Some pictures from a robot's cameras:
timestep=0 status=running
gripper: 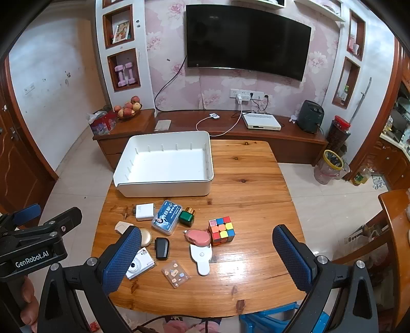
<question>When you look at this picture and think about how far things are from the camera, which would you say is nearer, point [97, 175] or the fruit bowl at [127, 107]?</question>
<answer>The fruit bowl at [127, 107].</answer>
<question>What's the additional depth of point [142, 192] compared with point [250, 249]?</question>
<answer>Roughly 2.7 inches.</answer>
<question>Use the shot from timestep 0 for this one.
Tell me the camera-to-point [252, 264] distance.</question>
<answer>Roughly 13.9 inches.</answer>
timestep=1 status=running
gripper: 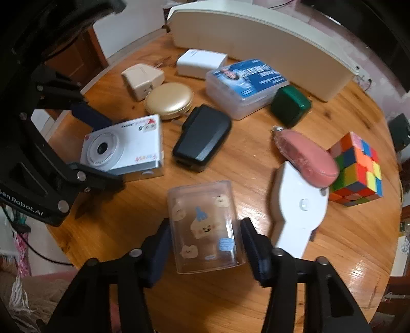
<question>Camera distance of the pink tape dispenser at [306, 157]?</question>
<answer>Roughly 4.4 inches.</answer>
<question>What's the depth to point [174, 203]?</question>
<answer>Roughly 4.0 inches.</answer>
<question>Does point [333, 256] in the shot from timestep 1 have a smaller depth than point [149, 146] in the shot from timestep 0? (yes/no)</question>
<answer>Yes.</answer>
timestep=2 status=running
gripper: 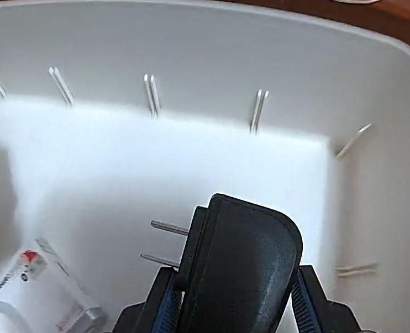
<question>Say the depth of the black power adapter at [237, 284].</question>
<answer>Roughly 3.8 inches.</answer>
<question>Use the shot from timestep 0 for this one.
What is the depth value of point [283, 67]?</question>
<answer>Roughly 39.0 inches.</answer>
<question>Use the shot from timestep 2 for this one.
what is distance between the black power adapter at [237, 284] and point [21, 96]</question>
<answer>Roughly 7.4 inches.</answer>
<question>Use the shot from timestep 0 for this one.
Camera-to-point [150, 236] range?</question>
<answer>Roughly 15.1 inches.</answer>
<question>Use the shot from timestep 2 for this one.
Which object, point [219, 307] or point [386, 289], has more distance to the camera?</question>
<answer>Point [386, 289].</answer>
